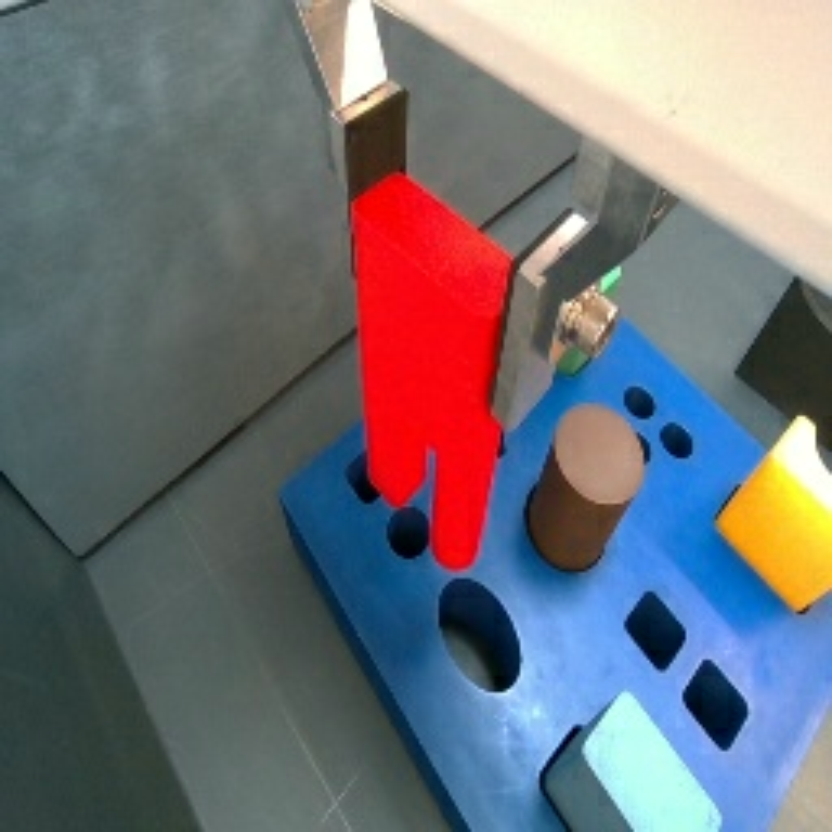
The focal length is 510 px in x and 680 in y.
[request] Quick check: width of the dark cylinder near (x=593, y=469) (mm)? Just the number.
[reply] 37
